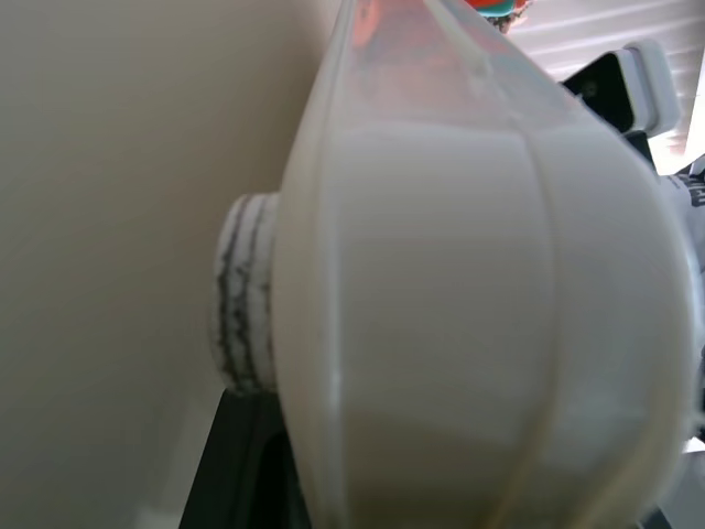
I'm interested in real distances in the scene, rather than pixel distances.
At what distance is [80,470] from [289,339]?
0.116ft

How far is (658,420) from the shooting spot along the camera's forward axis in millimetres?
75

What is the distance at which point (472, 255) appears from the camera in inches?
2.78

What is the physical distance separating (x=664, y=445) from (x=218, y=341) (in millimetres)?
80

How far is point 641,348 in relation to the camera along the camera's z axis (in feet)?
0.24

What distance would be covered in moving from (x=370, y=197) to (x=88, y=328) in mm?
47

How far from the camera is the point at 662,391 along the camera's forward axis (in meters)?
0.07

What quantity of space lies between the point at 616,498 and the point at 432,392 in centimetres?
4.1

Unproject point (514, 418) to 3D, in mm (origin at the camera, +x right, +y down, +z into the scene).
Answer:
(27, 25, 71)

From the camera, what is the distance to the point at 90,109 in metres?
0.06

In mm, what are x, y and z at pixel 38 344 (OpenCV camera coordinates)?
(-40, 10, 55)

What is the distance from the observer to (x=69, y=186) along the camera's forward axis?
6.0 cm

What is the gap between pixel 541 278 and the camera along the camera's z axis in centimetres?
7.1

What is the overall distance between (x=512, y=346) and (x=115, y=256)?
0.211 ft

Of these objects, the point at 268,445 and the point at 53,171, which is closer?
the point at 53,171

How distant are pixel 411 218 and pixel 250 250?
0.090 ft

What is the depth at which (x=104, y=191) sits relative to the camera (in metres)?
0.07

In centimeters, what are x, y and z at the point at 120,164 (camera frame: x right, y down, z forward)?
(-3.7, -1.6, 6.8)

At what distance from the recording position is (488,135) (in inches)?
3.00
